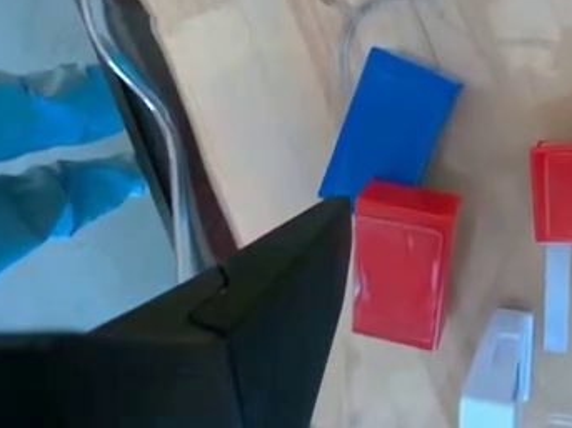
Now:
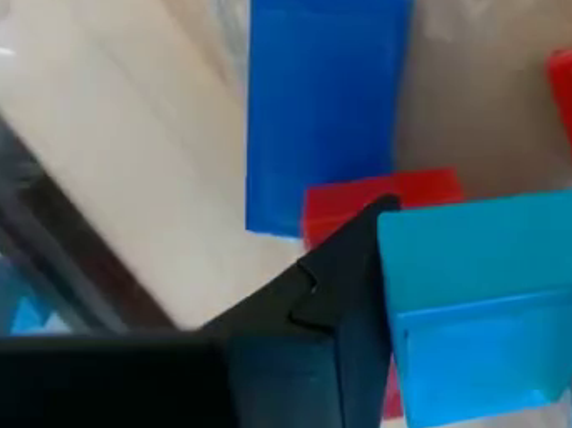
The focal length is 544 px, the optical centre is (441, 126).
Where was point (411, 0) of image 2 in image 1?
[459, 89]
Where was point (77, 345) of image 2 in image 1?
on the gripper
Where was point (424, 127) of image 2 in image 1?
[447, 164]
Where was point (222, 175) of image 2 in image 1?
[308, 159]
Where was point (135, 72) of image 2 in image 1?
[273, 78]
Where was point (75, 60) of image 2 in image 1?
[237, 59]
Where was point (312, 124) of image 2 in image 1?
[380, 144]
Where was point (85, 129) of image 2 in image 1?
[228, 104]
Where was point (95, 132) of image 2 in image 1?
[234, 108]
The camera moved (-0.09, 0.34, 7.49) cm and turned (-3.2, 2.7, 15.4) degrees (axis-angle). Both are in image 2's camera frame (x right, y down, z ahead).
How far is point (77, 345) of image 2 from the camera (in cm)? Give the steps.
Match in image 1: it moves with the camera, so can't triangulate
Depth ≈ 3.5 cm
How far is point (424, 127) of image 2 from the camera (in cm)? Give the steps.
Match in image 1: (447, 164)
Lens distortion: small
With the camera's turn undone = (447, 164) rotated by (3.2, -2.7, -15.4) degrees = (427, 134)
Parallax in y = 134 − 127 = 7 px, too small to triangulate
Depth ≈ 14.2 cm
